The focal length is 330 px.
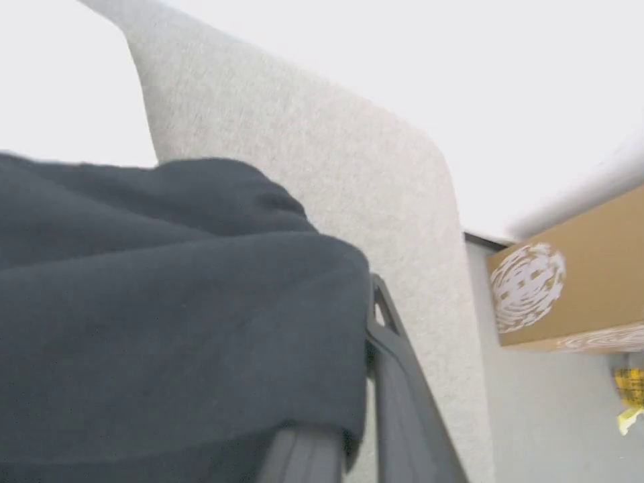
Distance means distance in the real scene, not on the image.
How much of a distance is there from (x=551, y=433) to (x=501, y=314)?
0.991 ft

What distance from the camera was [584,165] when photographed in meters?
0.57

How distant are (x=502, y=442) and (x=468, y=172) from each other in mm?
575

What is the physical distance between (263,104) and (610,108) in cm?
52.8

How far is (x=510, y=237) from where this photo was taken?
0.82 m

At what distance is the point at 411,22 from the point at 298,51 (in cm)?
15.4

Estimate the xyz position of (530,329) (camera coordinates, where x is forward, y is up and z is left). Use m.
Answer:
(0.687, -0.200, -0.476)

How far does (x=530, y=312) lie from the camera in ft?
2.29

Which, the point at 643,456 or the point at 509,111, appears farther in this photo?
the point at 643,456

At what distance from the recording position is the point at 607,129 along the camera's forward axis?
1.634ft

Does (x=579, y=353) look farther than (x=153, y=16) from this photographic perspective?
Yes

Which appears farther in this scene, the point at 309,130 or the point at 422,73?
the point at 422,73

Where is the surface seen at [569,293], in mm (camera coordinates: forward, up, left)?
(619, -106, -515)

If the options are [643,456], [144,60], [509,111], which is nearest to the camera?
[144,60]

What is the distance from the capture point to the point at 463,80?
1.540ft

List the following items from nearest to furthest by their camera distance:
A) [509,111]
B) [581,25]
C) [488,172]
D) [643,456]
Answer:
[581,25]
[509,111]
[488,172]
[643,456]

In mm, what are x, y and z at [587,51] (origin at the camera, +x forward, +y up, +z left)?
(406, 255, -353)

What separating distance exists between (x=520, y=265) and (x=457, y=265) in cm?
54.9

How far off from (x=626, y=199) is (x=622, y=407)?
27.50 inches

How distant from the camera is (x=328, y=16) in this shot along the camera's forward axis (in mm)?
428

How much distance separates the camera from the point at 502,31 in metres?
0.41

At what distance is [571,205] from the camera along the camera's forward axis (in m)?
0.67

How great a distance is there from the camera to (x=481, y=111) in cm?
50.6
